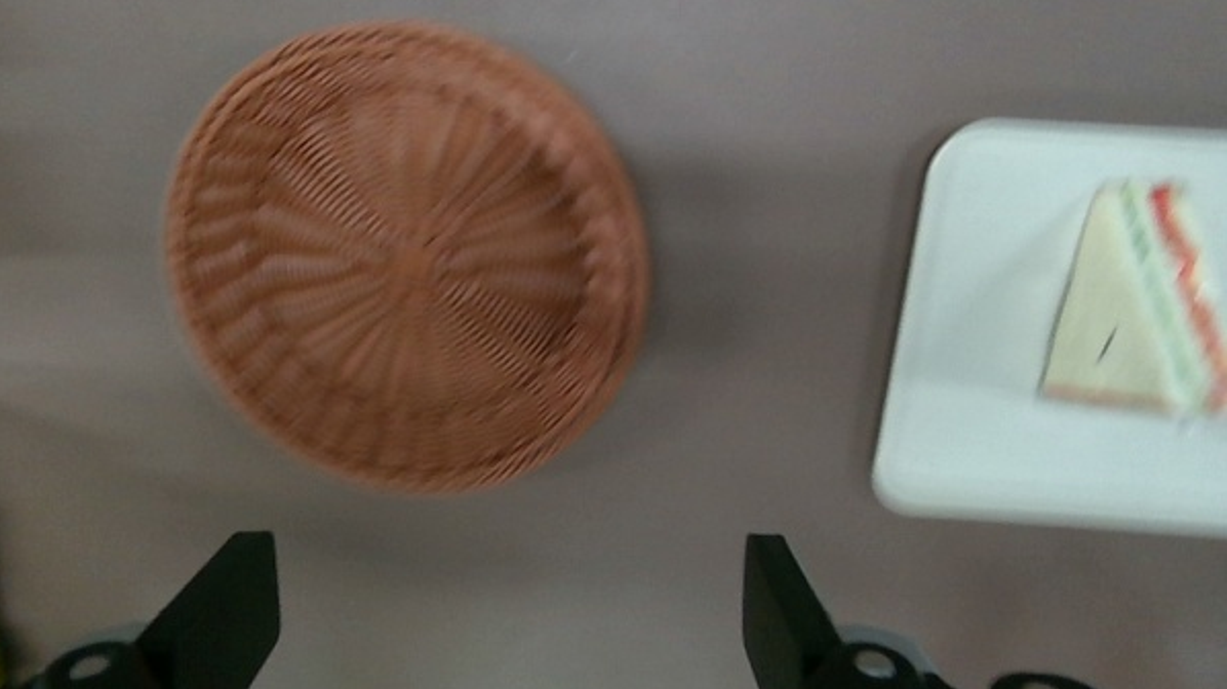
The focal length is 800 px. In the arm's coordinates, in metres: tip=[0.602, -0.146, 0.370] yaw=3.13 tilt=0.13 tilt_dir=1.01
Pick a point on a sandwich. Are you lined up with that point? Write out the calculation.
Sandwich: pixel (1137, 300)
Spot straight below the gripper: (590, 223)
Gap right in the image ≈ 0.315 m
Gap up in the image ≈ -0.039 m
Image right, in the arm's axes = (cos(yaw), sin(yaw)) = (cos(3.13), sin(3.13)) = (-1.000, 0.012)
Image up, in the arm's axes = (-sin(yaw), cos(yaw)) = (-0.012, -1.000)
Move = gap right × image right + gap up × image up = 0.315 × (-1.000, 0.012) + (-0.039) × (-0.012, -1.000) = (-0.315, 0.043) m
Target = tip + move = (0.602, -0.146) + (-0.315, 0.043) = (0.287, -0.103) m
Distance to move = √((-0.315)² + 0.043²) = 0.318 m
Lined up (within 0.02 m)? 0.318 ≥ 0.02, so no
